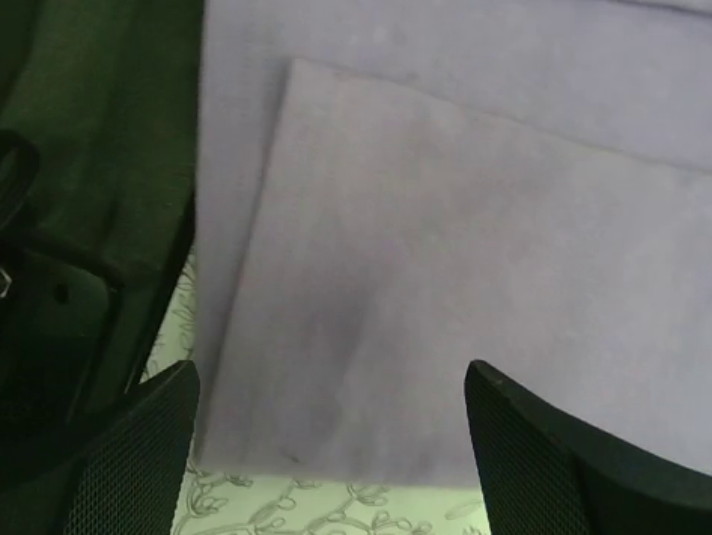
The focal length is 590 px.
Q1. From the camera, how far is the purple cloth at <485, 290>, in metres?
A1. Around 0.199 m.

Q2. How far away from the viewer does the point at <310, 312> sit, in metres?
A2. Estimated at 0.192 m.

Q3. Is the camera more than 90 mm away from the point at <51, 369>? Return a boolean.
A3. True

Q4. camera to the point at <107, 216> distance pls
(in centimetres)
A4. The camera is 18.3 cm from the point at <107, 216>.

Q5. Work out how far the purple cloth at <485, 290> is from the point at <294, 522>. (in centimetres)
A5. 10.2 cm

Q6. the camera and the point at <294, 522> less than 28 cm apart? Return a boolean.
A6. True

